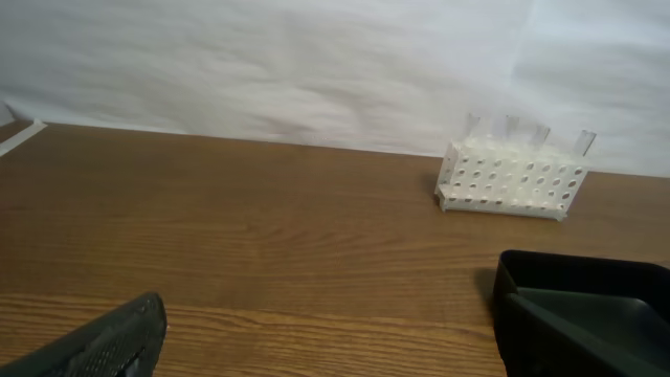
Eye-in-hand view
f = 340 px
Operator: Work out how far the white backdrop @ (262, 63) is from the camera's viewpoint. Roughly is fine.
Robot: 573 mm
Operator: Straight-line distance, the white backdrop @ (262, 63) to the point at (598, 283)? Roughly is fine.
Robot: 549 mm
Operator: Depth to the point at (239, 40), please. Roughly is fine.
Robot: 557 mm
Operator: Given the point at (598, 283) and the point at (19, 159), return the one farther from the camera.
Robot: the point at (19, 159)
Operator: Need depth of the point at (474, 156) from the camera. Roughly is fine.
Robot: 445 mm
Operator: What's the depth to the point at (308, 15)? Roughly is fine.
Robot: 535 mm
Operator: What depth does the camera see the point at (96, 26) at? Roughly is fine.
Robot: 557 mm
